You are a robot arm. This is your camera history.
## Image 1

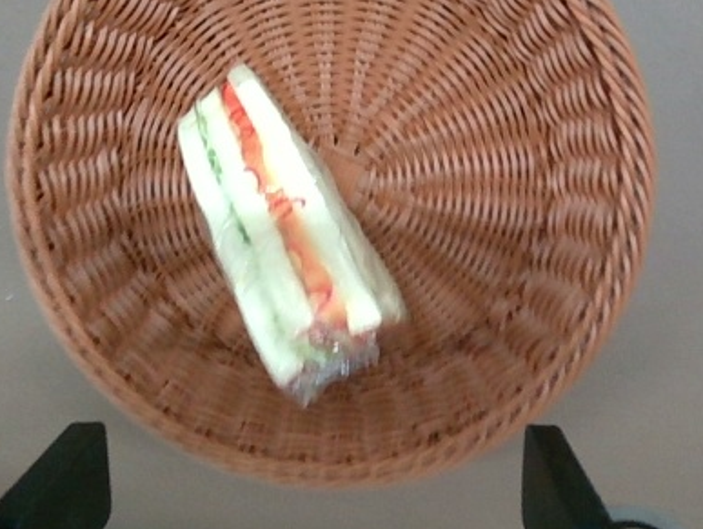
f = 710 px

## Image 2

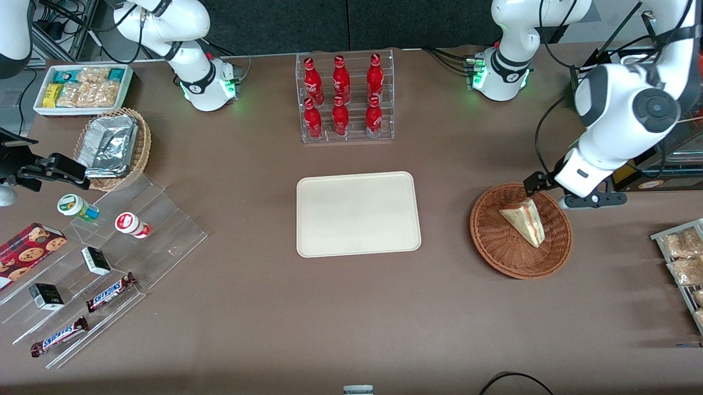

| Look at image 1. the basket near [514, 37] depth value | 33.4 centimeters |
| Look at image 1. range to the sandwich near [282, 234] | 27.9 centimeters |
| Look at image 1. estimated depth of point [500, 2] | 32.3 centimeters |
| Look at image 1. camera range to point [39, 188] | 32.8 centimeters |
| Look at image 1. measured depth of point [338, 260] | 27.0 centimeters |
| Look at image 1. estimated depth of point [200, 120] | 32.0 centimeters |
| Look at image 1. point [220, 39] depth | 34.4 centimeters |
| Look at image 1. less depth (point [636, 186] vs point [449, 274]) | point [636, 186] |
